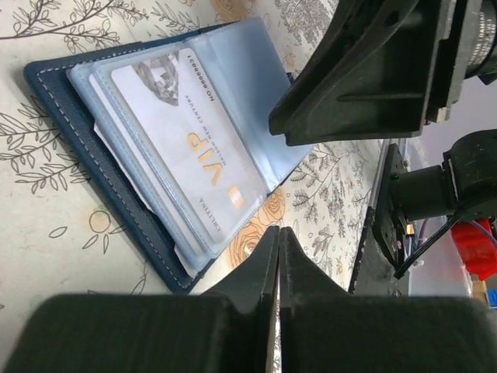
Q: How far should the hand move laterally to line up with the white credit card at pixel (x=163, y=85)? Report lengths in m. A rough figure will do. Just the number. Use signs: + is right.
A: -0.05
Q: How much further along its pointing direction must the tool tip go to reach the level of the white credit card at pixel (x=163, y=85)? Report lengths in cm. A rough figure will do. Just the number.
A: 5
